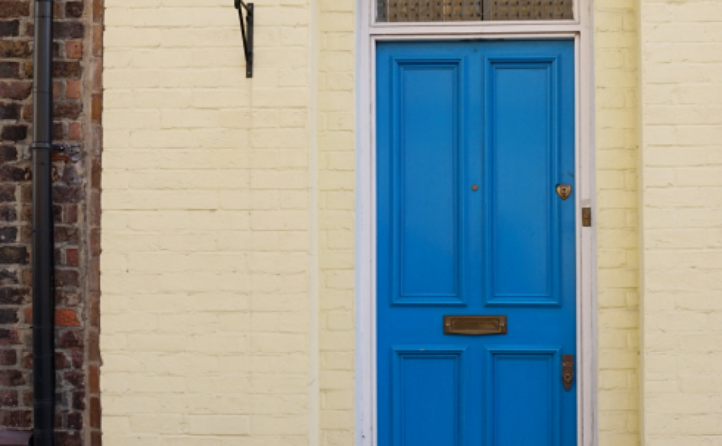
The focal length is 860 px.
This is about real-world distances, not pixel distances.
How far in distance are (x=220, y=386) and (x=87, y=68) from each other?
1.59m

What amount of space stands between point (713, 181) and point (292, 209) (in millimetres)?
1880

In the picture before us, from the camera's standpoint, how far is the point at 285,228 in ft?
12.9

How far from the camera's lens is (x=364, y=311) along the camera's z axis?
4.17 metres

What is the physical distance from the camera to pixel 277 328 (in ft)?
13.0

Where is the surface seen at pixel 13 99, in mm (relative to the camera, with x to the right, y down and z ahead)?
(-1594, -582, 4182)

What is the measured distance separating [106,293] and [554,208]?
2113 millimetres

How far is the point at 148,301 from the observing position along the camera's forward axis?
160 inches

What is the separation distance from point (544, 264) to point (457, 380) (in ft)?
2.31

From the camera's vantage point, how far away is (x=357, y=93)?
13.4ft

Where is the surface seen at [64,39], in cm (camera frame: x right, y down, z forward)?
(-135, -86, 411)

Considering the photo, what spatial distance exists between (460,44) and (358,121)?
2.03 ft

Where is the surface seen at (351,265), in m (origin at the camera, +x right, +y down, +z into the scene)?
(-0.04, 0.20, 4.07)

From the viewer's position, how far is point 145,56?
4.03m

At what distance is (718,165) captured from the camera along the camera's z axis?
3.60m

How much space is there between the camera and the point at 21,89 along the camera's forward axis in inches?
164

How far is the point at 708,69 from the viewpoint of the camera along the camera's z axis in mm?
3599

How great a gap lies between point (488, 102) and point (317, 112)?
82 centimetres
